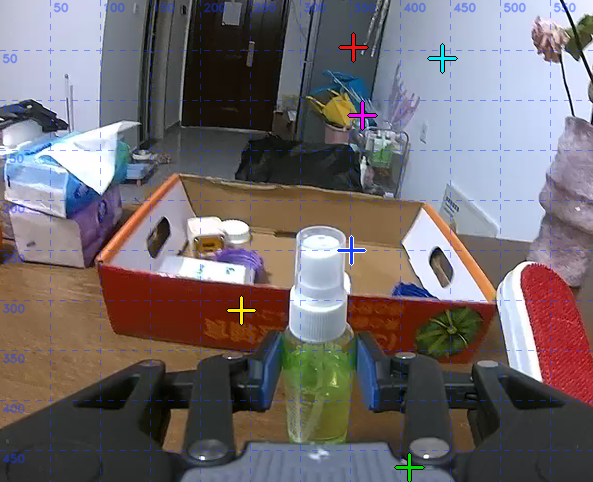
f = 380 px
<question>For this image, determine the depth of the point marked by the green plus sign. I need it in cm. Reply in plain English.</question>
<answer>The point marked by the green plus sign sits about 5.4cm away.</answer>
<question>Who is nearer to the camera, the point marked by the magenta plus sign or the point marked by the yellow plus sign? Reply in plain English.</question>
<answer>The point marked by the yellow plus sign is in front.</answer>
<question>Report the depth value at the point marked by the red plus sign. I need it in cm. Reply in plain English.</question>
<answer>265.3cm from the camera.</answer>
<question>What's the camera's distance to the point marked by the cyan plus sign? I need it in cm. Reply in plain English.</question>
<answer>Looks like 155.6cm.</answer>
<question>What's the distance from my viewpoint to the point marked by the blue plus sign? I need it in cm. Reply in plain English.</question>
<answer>It's 49.1cm away.</answer>
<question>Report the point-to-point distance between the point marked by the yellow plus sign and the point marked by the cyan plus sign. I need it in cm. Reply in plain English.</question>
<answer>I get 173.3cm.</answer>
